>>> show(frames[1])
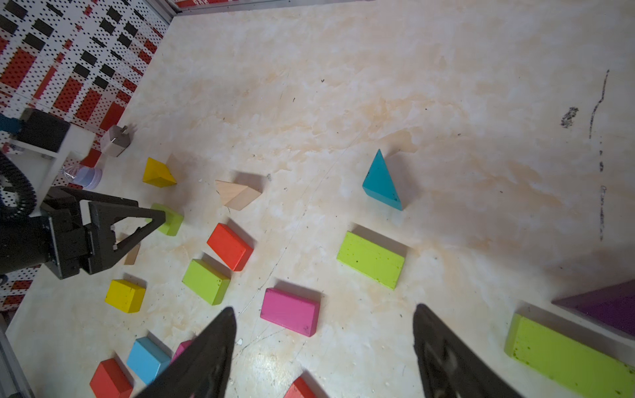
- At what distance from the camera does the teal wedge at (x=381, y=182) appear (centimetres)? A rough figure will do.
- Approx. 21 centimeters.
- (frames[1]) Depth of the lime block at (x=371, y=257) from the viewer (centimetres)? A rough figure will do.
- Approx. 21 centimeters.
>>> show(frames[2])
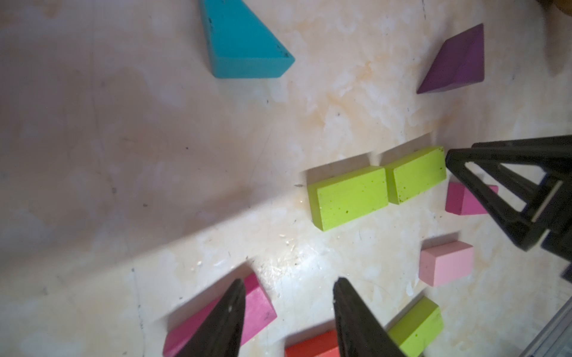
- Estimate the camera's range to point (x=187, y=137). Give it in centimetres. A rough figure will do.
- Approx. 11 centimeters.
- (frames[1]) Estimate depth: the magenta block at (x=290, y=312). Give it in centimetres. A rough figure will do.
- Approx. 23 centimeters.
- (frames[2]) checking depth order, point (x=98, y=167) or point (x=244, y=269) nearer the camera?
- Point (x=98, y=167).
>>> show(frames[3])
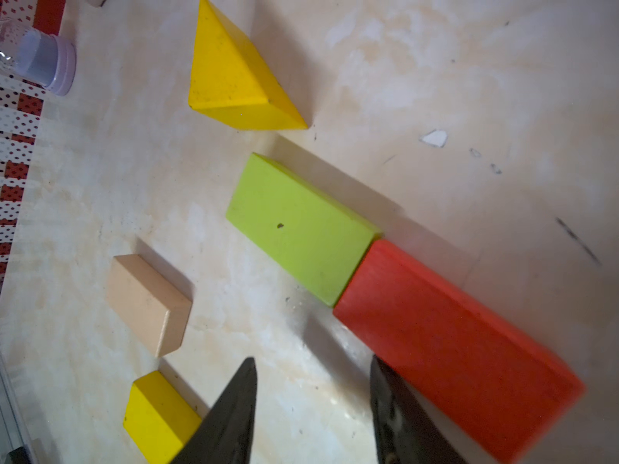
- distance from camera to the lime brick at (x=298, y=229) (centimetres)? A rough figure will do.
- Approx. 10 centimeters.
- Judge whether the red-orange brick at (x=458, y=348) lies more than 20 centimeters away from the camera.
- Nope.
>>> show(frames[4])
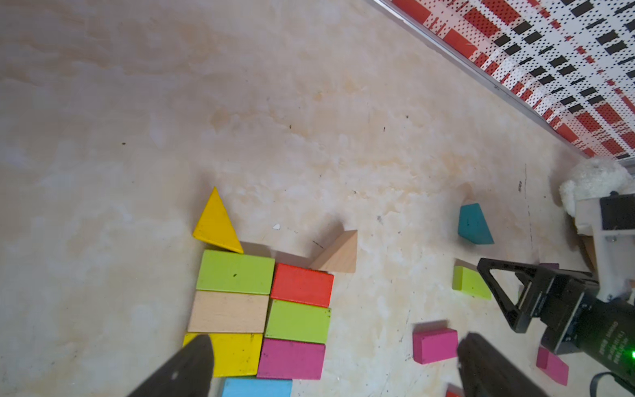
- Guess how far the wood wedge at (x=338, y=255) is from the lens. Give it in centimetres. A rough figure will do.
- Approx. 27 centimeters.
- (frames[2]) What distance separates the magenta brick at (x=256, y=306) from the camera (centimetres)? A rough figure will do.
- Approx. 13 centimeters.
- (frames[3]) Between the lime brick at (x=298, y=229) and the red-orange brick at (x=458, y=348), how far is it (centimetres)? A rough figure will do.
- Approx. 6 centimeters.
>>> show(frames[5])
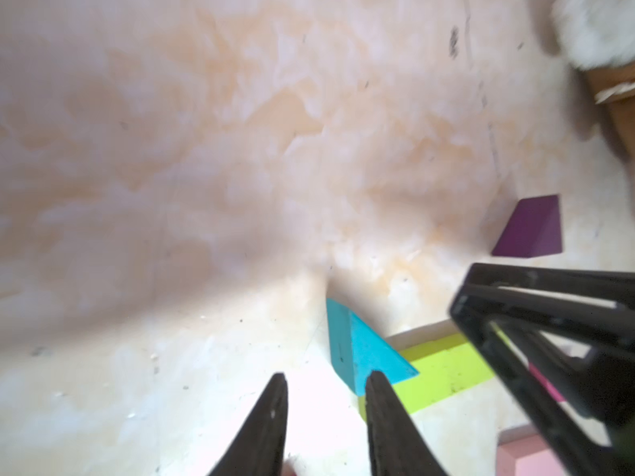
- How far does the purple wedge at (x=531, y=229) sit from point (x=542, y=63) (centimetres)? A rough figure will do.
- Approx. 15 centimeters.
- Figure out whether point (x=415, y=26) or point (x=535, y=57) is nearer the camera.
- Point (x=415, y=26).
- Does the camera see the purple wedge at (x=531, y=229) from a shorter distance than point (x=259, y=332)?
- Nope.
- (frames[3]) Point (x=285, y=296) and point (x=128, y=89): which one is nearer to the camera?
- Point (x=285, y=296).
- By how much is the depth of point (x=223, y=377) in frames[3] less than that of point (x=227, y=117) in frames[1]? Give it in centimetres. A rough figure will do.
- 23 centimeters.
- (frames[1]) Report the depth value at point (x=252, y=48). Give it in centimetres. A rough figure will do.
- Approx. 39 centimeters.
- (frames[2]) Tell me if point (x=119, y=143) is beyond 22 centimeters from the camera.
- Nope.
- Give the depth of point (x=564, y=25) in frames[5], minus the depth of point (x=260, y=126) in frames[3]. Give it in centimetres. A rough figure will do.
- 10 centimeters.
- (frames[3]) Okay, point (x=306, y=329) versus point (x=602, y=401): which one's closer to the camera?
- Point (x=602, y=401).
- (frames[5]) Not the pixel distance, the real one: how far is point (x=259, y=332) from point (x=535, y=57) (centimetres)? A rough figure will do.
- Approx. 31 centimeters.
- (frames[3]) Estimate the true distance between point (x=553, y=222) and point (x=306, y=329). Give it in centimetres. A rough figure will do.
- Approx. 9 centimeters.
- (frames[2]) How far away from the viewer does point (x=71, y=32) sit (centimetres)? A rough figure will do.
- Approx. 9 centimeters.
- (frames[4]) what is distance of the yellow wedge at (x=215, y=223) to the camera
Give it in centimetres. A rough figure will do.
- Approx. 23 centimeters.
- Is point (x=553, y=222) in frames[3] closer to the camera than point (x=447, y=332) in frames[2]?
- Yep.
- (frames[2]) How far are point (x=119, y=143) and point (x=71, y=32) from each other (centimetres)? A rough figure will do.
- Approx. 5 centimeters.
